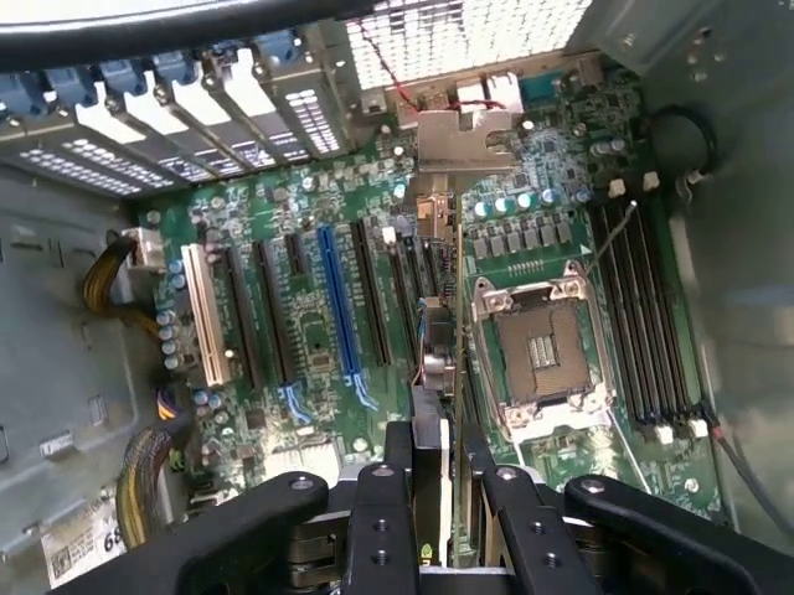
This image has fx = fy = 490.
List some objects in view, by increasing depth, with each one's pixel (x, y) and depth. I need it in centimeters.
- multicolored cable bundle: [138, 516]; 22.2 cm
- multicolored cable bundle: [97, 284]; 23.9 cm
- black cable: [706, 129]; 24.5 cm
- black cable: [741, 466]; 27.2 cm
- multicolored cable bundle: [168, 409]; 27.2 cm
- green motherboard: [321, 274]; 30.4 cm

